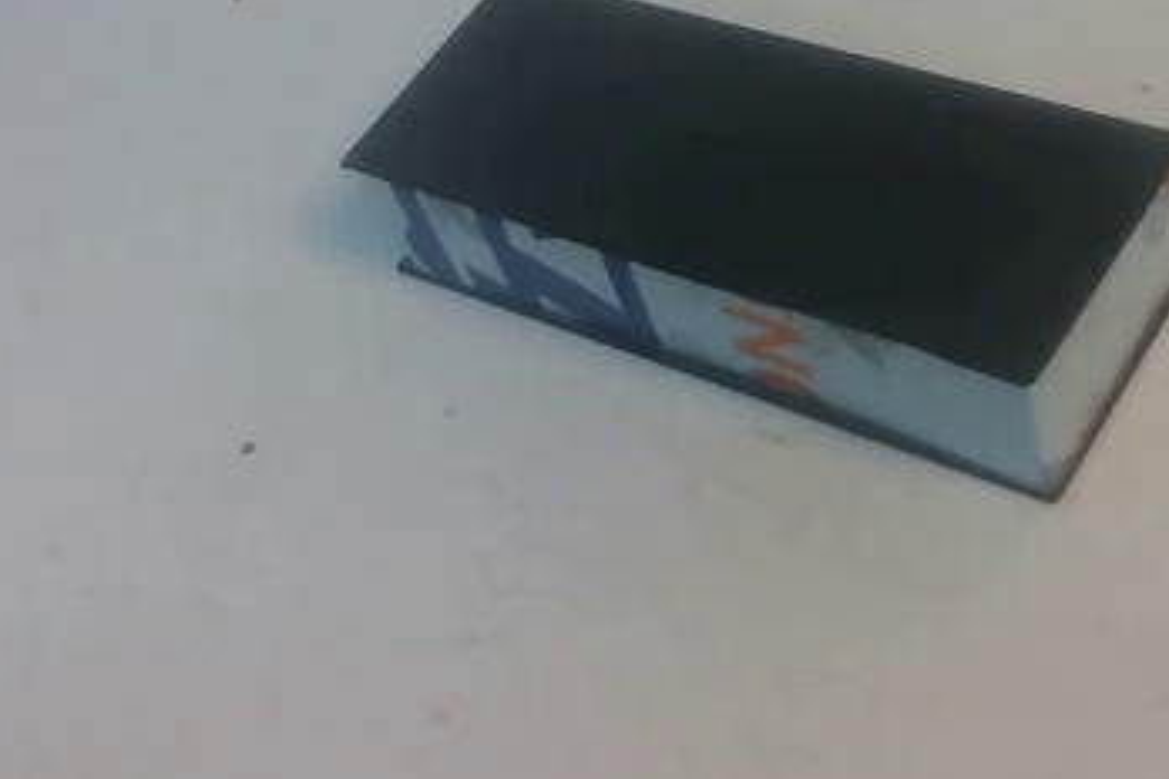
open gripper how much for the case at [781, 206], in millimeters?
About 77 millimeters.
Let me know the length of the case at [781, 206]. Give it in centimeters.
It's about 18.0 centimeters long.
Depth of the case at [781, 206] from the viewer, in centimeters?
Looks like 42.3 centimeters.
